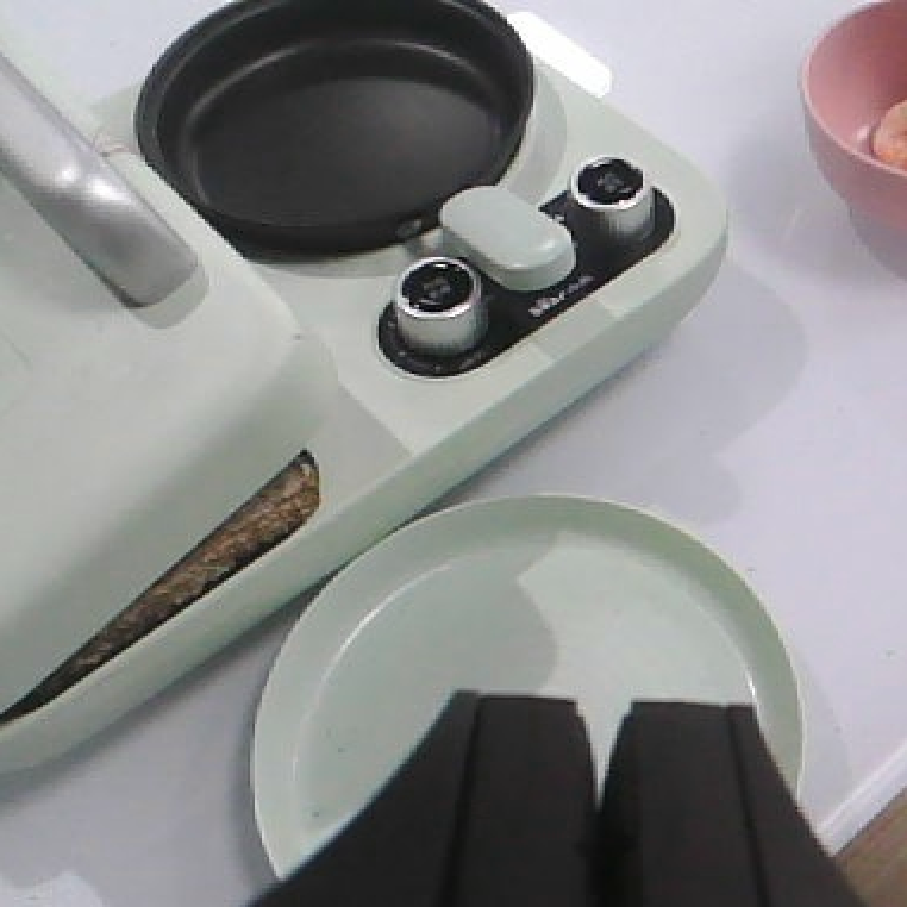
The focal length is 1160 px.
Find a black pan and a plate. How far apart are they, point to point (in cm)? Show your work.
Black pan: at (315, 124), depth ≈ 51.5 cm
Plate: at (560, 596), depth ≈ 43.4 cm
Gap across the image ≈ 23.0 cm
Depth gap = 51.5 − 43.4 = 8.1 cm
Distance = √(gap across the image² + depth gap²) = √(23.0² + 8.1²) = 24.4 cm
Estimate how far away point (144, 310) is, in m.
0.351
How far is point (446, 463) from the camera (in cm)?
42.2
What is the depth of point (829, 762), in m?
0.401
